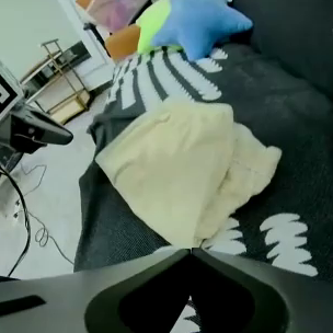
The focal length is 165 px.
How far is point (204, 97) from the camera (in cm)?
35.4
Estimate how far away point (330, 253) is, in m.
0.129
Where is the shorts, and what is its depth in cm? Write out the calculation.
Location: (179, 166)
Endpoints: (136, 215), (234, 121)
Size in pixels = √((234 - 136)² + (215 - 121)²) = 136 px
Physical size ≈ 18.6 cm
Depth = focal length × physical size / size in pixels = 165 × 18.6 / 136 = 22.6 cm
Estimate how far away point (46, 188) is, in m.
0.993
